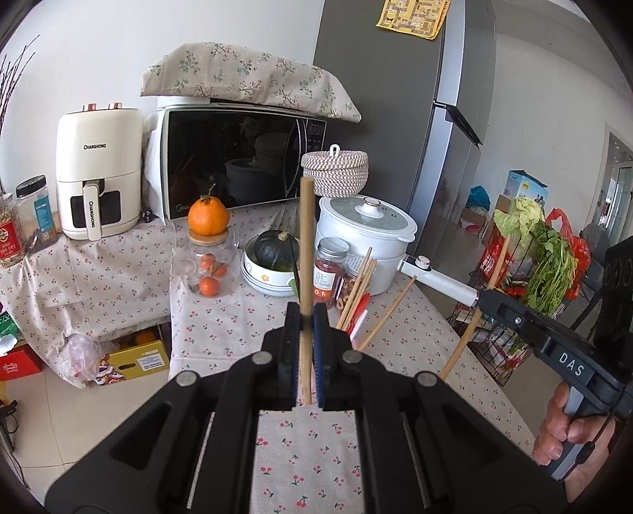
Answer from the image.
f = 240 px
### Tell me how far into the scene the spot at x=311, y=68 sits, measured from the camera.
The range from the camera to the spot at x=311, y=68 is 49.7 centimetres.

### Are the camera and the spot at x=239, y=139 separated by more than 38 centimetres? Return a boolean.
true

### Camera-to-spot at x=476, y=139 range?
The distance from the camera to the spot at x=476, y=139 is 85.3 centimetres.

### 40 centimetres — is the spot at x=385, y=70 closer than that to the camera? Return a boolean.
false

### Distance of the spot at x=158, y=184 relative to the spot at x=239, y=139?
From the spot at x=239, y=139 to the spot at x=158, y=184 it is 20.9 centimetres.

